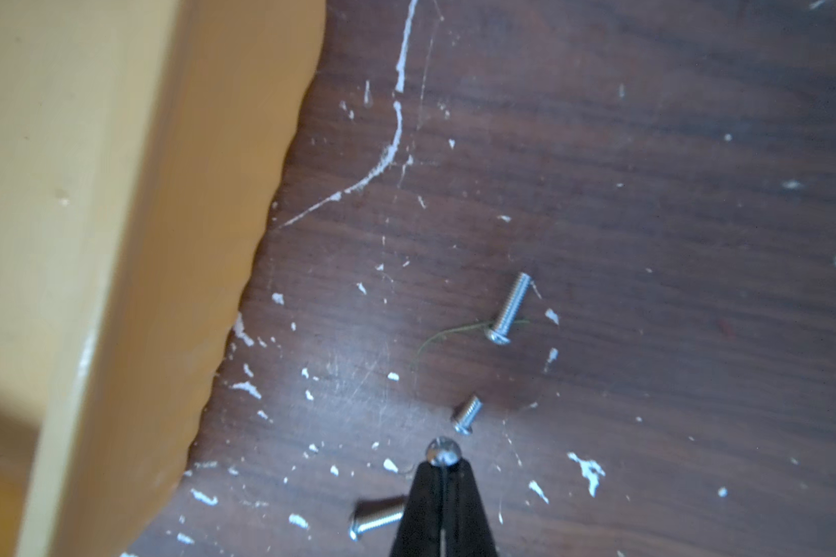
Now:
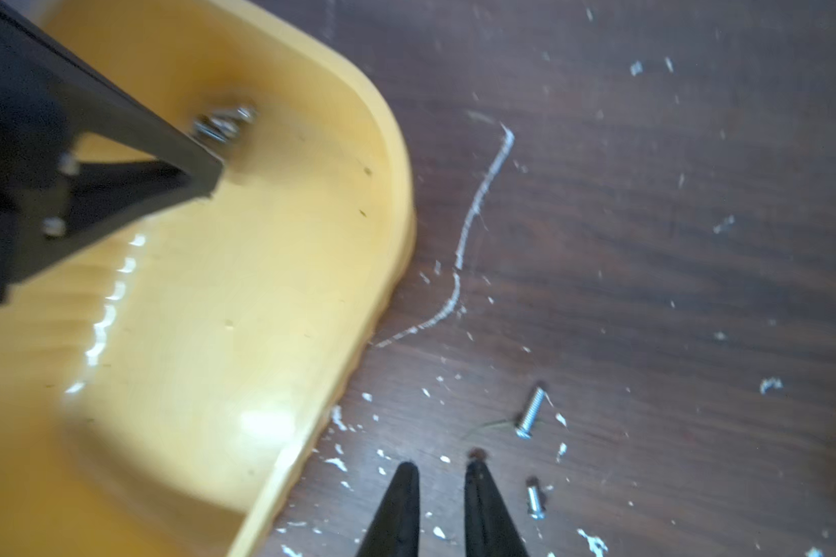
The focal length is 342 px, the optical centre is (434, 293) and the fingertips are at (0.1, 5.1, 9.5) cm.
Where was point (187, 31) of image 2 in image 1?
out of view
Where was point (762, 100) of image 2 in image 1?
out of view
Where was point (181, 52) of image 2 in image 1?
out of view
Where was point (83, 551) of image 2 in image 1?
out of view
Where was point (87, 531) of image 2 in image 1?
out of view
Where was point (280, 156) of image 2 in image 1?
out of view
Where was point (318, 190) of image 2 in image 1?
out of view
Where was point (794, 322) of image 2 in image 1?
out of view
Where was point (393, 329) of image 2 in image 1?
[307, 196]
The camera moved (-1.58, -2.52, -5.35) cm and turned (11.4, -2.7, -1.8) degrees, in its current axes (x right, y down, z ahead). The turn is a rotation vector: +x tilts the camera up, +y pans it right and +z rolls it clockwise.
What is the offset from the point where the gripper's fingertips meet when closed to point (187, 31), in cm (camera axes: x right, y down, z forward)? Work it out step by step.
Same point in image 1: out of view, so can't triangulate
Depth ≈ 14.9 cm
Right of the camera ≈ -10.8 cm
Down from the camera ≈ -10.7 cm
Offset = (right, down, depth) - fingertips = (-10.8, -10.7, 14.9) - (0.1, 5.1, 9.5) = (-10.9, -15.8, 5.4) cm
Would closing now pinch that exact spot? no
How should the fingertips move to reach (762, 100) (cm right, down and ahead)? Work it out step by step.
Same point in image 1: out of view, so can't triangulate
Depth ≈ 15.4 cm
Right of the camera ≈ 14.8 cm
Down from the camera ≈ -8.1 cm
Offset = (right, down, depth) - fingertips = (14.8, -8.1, 15.4) - (0.1, 5.1, 9.5) = (14.7, -13.2, 5.9) cm
Would closing now pinch that exact spot? no
